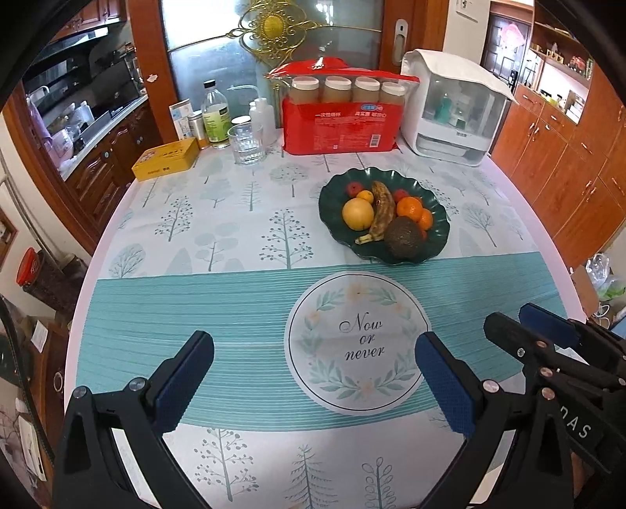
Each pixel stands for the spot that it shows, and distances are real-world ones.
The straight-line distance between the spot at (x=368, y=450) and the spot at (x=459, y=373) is 24 cm.
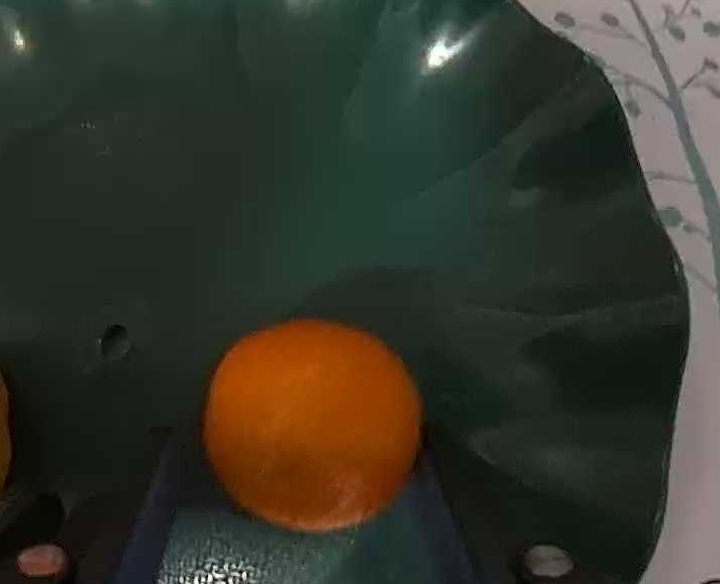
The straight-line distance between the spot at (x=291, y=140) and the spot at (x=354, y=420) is 7 cm.
